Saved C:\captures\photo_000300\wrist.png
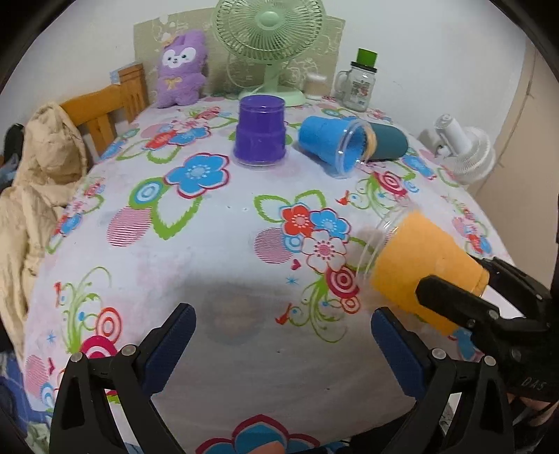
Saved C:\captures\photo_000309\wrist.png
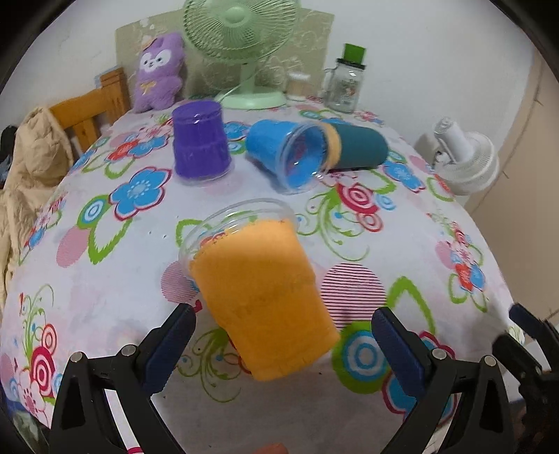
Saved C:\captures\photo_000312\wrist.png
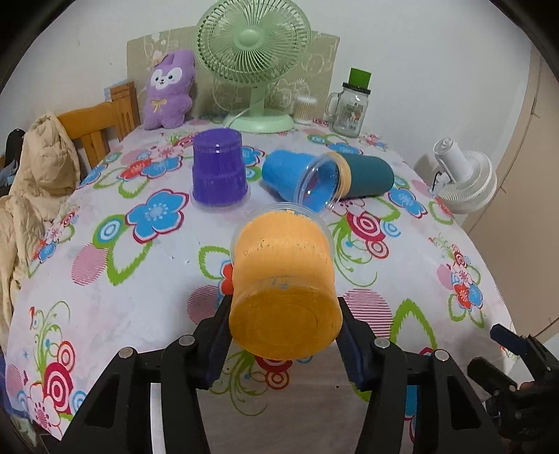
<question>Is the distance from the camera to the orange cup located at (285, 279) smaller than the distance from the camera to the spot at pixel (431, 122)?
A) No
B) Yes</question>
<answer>B)</answer>
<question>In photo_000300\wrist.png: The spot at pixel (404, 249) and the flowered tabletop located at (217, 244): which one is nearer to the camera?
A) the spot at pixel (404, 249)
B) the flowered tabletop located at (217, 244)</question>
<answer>A)</answer>
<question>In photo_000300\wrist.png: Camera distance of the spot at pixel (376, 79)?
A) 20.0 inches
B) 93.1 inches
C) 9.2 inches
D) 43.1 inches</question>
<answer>A)</answer>
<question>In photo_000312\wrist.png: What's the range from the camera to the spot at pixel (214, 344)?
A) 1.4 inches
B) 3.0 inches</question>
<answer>B)</answer>
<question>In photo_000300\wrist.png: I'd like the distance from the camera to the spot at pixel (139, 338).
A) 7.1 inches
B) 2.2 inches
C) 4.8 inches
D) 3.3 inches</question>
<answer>C)</answer>
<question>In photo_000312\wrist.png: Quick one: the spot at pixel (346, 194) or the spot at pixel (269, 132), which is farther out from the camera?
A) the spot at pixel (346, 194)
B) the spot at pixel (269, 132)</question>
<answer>B)</answer>
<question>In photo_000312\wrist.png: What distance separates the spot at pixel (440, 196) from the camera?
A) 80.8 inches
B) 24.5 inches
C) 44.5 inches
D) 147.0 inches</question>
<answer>B)</answer>
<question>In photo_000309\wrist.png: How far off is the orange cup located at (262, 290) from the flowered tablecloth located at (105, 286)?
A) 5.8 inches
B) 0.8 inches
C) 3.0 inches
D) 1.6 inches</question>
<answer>A)</answer>
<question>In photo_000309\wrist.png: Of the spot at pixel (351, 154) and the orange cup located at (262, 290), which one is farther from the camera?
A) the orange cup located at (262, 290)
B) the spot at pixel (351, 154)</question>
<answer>B)</answer>
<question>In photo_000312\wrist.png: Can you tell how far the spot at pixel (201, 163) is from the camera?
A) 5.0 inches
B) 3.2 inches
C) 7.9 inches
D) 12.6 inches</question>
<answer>C)</answer>
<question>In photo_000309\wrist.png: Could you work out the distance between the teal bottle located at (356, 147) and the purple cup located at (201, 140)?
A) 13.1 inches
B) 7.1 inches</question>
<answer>B)</answer>
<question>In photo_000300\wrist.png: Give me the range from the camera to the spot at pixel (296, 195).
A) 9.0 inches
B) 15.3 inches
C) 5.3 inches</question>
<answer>A)</answer>
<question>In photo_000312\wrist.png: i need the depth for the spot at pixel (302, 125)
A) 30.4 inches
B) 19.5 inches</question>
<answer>B)</answer>
